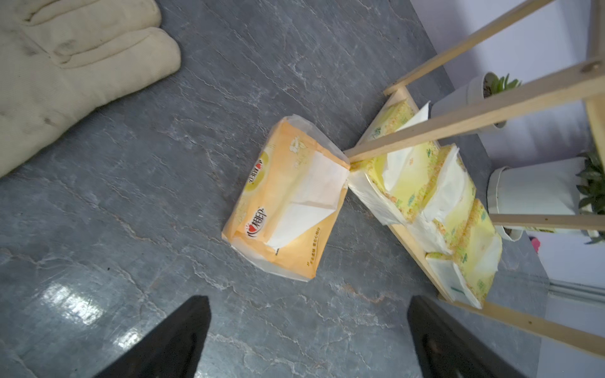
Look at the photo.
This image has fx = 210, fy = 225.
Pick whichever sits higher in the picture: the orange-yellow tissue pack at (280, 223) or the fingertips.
The orange-yellow tissue pack at (280, 223) is higher in the picture.
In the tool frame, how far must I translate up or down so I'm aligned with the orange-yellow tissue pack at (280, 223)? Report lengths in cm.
The gripper should go 3.8 cm down.
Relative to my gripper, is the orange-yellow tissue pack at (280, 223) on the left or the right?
Confirmed: left.
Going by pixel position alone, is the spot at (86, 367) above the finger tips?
No.
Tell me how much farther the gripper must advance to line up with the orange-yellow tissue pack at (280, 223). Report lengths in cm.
10.9 cm forward.
